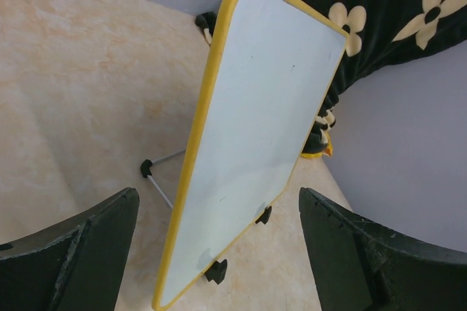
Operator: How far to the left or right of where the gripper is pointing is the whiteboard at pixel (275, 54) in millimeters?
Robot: right 44 mm
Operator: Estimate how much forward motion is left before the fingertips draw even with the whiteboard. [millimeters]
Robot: about 117 mm
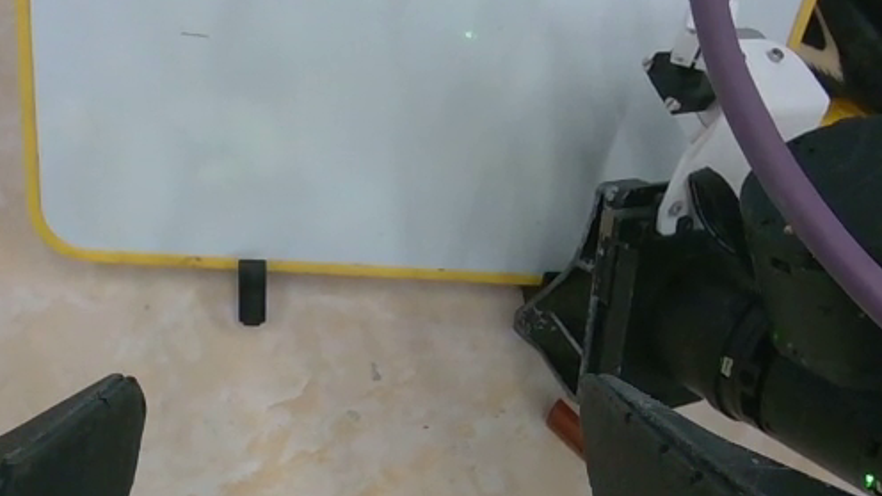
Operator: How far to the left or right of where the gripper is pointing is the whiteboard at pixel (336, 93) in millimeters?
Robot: left 10 mm
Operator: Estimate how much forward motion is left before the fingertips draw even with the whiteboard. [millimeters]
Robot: about 206 mm
